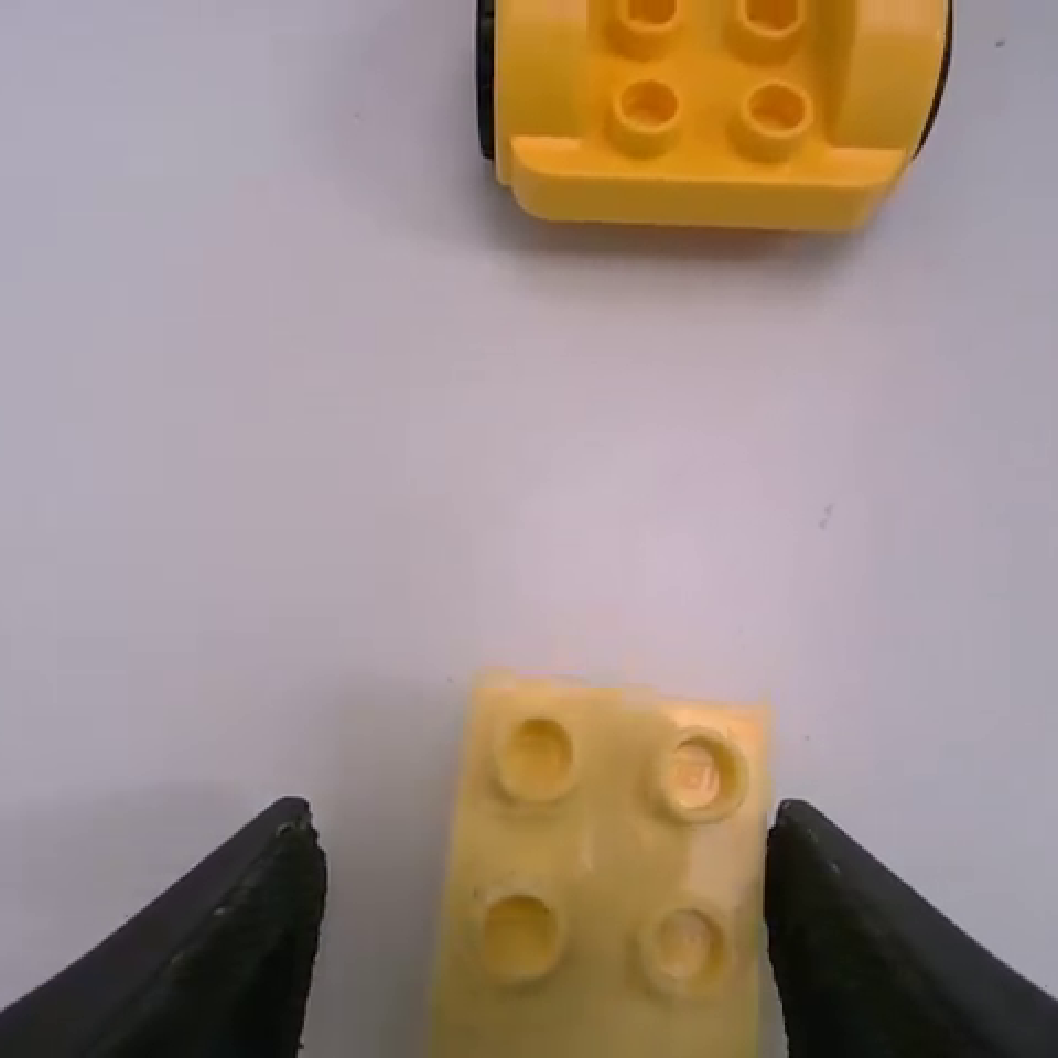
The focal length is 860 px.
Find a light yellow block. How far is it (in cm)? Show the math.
Position in the image: (600, 902)
Opposite edges: (448, 867), (761, 883)
Apparent span = sqrt((761 - 448)^2 + (883 - 867)^2) = 313 px
Physical span ≈ 3.2 cm
Distance = focal length * physical span / apparent span = 860 * 3.2 / 313 = 8.8 cm
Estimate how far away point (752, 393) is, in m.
0.122
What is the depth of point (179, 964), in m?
0.060
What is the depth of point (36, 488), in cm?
11.8
